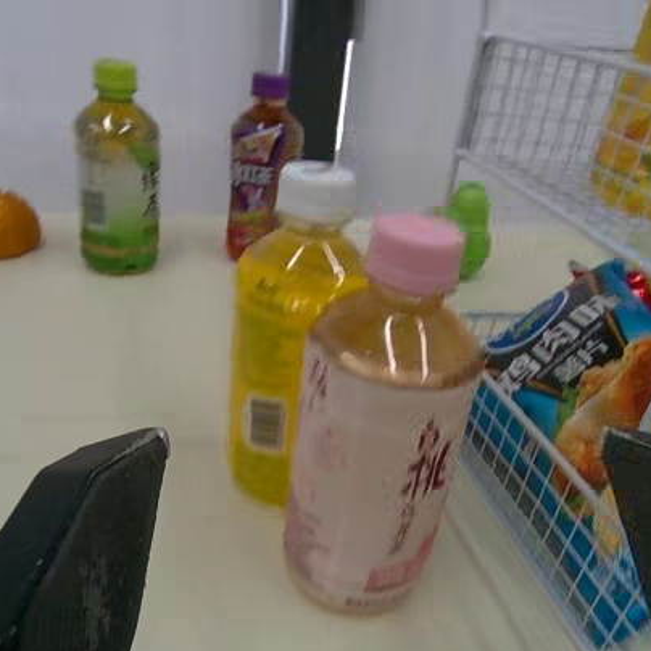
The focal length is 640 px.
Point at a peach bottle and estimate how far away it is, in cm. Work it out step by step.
Pixel: (382, 435)
Endpoints: (300, 399), (465, 427)
Apparent size = sqrt((465 - 300)**2 + (427 - 399)**2) = 167 px
Physical size ~ 5.8 cm
Distance from the camera = focal length * physical size / apparent size = 640 * 5.8 / 167 = 22.2 cm
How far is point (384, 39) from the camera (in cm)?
75.7
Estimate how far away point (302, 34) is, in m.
0.72
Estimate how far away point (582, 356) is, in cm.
29.0
